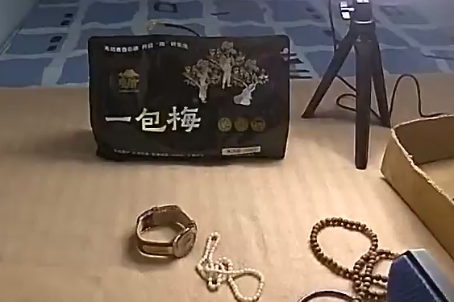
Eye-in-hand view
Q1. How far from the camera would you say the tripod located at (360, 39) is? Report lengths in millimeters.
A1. Roughly 580 millimeters

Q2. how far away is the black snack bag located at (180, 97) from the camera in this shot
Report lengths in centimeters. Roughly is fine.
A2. Roughly 59 centimeters

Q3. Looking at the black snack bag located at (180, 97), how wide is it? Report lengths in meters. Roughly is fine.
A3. Roughly 0.15 meters

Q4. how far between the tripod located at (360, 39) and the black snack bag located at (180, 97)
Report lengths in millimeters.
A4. Roughly 232 millimeters

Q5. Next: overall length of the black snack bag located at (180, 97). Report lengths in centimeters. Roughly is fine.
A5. Roughly 24 centimeters

